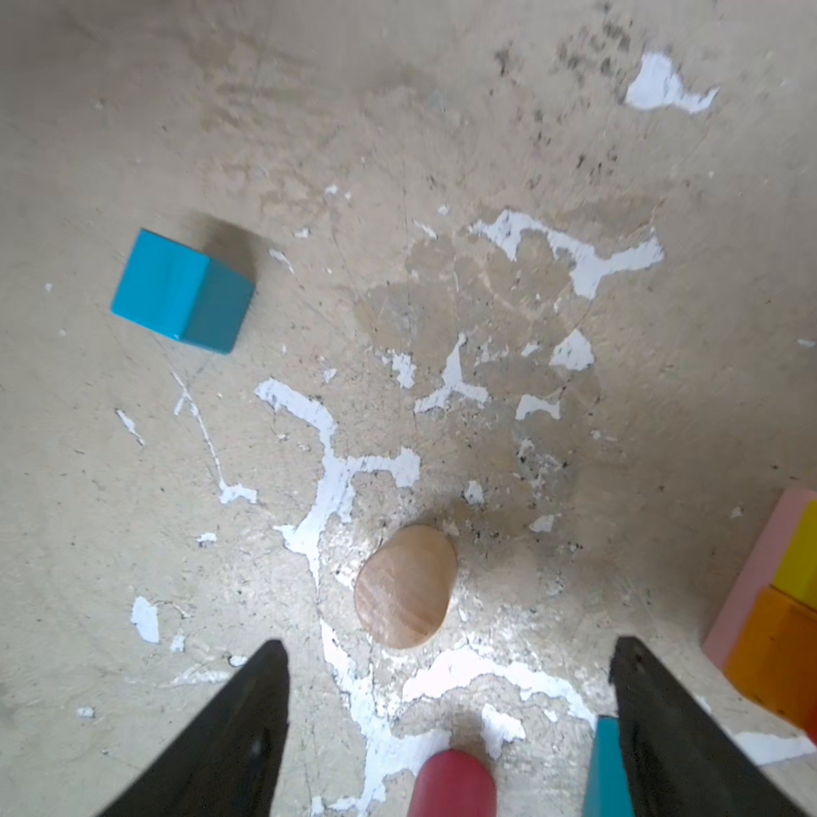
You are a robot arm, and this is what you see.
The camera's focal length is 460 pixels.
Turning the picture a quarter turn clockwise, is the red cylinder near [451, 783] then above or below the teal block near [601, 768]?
above
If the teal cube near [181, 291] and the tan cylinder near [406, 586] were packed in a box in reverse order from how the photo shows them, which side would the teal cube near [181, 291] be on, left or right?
right
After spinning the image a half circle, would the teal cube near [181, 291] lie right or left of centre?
right
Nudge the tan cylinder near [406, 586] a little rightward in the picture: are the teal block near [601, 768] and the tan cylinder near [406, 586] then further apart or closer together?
closer together
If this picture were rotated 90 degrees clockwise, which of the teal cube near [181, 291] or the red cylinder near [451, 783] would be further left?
the red cylinder
